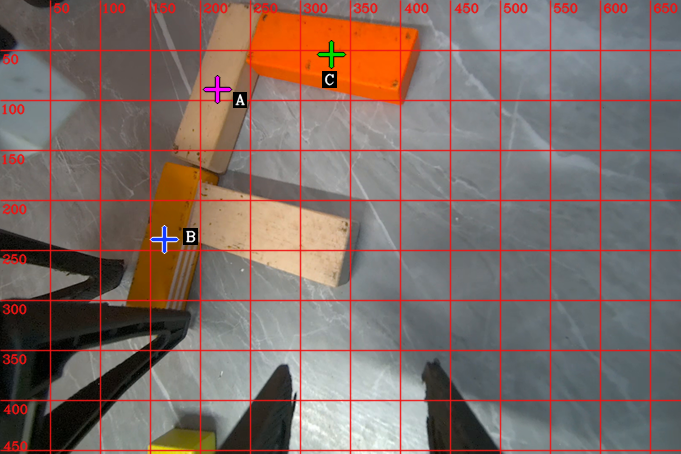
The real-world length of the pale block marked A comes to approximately 8.8 cm.
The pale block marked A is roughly 3.2 cm across.
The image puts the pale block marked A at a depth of 15.8 cm.
